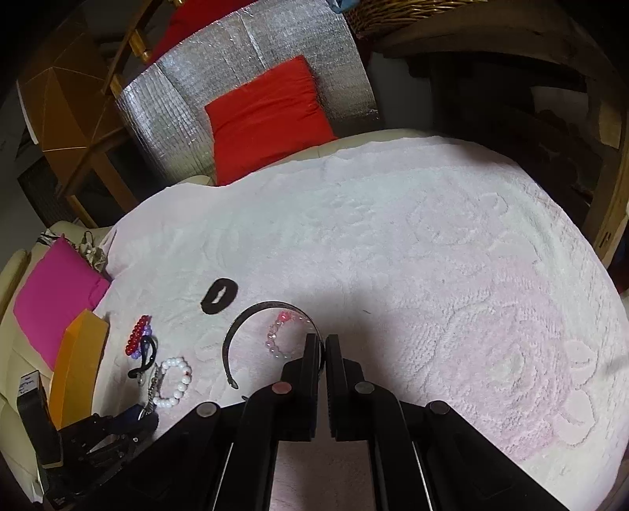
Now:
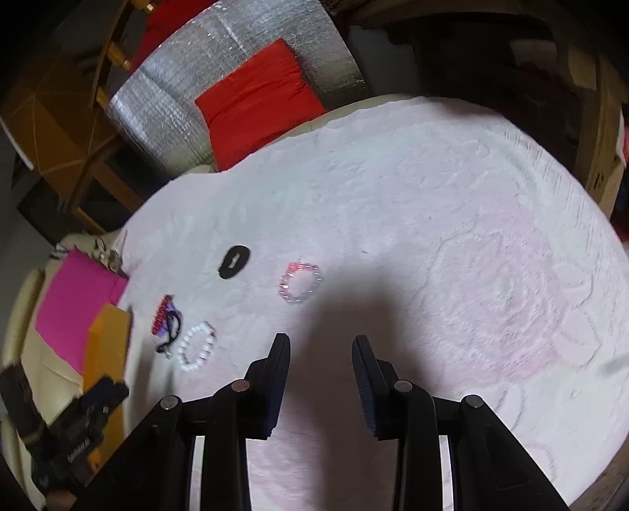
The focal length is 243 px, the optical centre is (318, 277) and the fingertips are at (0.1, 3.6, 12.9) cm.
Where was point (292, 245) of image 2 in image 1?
[284, 289]
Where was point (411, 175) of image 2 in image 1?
[425, 227]
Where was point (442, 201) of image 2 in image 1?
[457, 262]
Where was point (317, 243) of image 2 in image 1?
[313, 291]
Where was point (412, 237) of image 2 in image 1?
[421, 301]
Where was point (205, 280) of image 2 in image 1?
[185, 309]
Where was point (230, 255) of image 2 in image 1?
[216, 287]
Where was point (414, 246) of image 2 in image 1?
[422, 313]
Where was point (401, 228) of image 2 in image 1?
[410, 289]
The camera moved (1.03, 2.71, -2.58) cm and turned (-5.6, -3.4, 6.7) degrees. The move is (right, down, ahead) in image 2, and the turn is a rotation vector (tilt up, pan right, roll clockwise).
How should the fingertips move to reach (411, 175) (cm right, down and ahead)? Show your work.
Match in image 1: (425, 227)
Lens distortion: too large to triangulate
Depth ≈ 24.1 cm
Right of the camera ≈ 10.5 cm
Down from the camera ≈ -11.4 cm
From the fingertips = (right, down, depth) - fingertips = (10.5, -11.4, 24.1) - (0.1, 3.6, 12.9) = (10.4, -15.0, 11.2) cm
Between the fingers? no
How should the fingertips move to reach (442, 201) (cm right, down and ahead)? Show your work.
Match in image 1: (457, 262)
Lens distortion: large, but it mostly cancels out here
With the camera's turn undone = (457, 262) rotated by (5.6, 3.4, -6.7) degrees = (475, 219)
Shift in x = 475 - 442 = 33 px
Pixels from centre = 475 - 318 = 157 px
Depth = (focal length * move right - pixels from centre * move ahead) / shift = (243 * 1.03 - 157 * (-2.58)) / 33 = (250.29 - (-405.06)) / 33 = 655.35 / 33 = 19.9 cm
Right of the camera ≈ 11.8 cm
Down from the camera ≈ -7.1 cm
From the fingertips = (right, down, depth) - fingertips = (11.8, -7.1, 19.9) - (0.1, 3.6, 12.9) = (11.7, -10.7, 7.0) cm
Between the fingers? no
